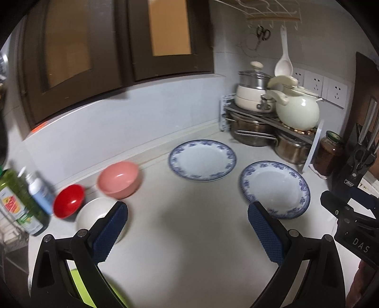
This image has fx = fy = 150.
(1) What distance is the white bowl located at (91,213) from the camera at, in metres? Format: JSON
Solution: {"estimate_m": 0.280}
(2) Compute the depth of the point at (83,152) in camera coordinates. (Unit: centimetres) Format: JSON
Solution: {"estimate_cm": 35.5}
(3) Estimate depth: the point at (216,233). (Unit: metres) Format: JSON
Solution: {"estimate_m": 0.269}
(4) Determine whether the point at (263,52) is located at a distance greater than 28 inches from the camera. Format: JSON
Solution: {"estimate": false}
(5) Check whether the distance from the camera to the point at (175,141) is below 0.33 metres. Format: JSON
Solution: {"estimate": false}
